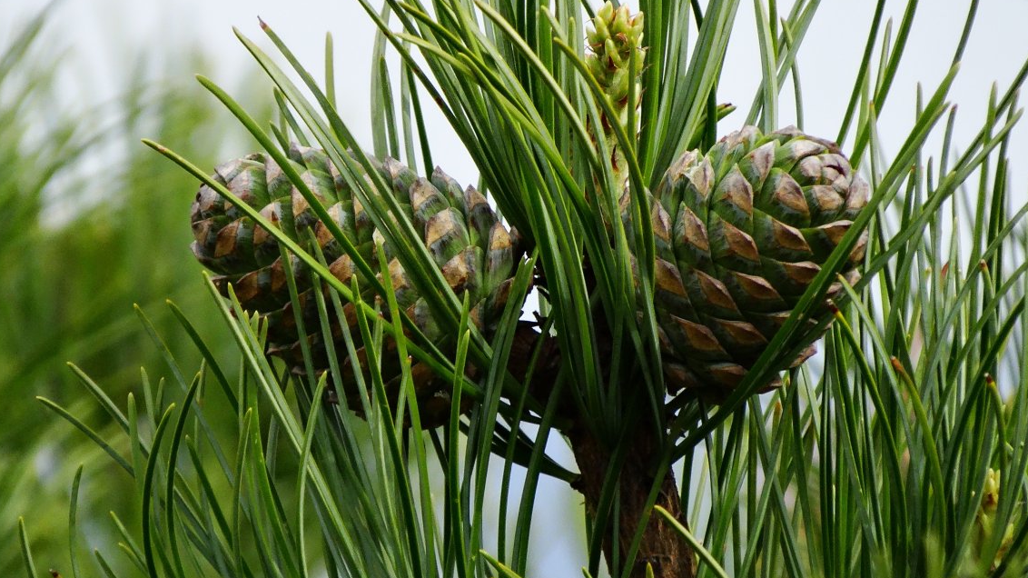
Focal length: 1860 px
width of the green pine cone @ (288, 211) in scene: 5 cm
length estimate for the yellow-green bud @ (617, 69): 4 cm
